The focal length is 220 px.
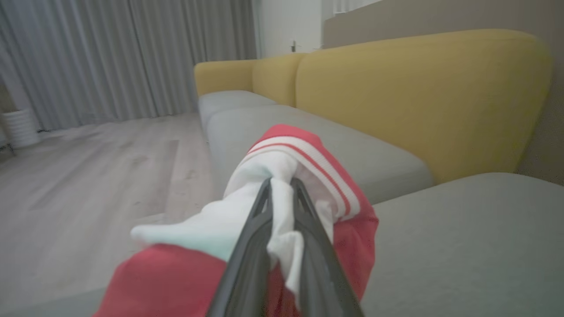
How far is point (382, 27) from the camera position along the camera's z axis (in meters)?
1.10

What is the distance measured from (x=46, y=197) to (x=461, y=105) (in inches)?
75.84

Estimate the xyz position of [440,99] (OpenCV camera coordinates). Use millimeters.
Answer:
(442, -196, 593)

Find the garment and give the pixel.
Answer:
(309,152)

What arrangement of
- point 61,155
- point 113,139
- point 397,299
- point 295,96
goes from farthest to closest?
point 113,139 > point 61,155 > point 295,96 > point 397,299

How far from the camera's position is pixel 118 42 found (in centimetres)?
260.6

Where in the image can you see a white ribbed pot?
(17, 127)

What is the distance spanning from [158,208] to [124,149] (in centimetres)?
116.5

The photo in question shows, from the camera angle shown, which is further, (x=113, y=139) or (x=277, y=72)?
(x=113, y=139)

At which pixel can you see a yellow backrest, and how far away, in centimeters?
[418,97], 65.1 centimeters

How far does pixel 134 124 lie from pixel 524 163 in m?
3.31

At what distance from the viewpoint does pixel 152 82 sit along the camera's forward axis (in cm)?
290.8

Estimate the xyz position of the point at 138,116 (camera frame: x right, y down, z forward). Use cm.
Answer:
(-202.1, -73.3, 298.2)

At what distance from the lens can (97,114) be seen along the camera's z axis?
2780 mm

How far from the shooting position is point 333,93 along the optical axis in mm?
1064

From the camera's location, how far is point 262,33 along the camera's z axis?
9.304 feet

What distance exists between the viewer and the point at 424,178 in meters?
0.60

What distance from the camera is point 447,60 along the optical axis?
1.868ft

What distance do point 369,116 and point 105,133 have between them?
273.7 cm

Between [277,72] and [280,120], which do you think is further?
[277,72]
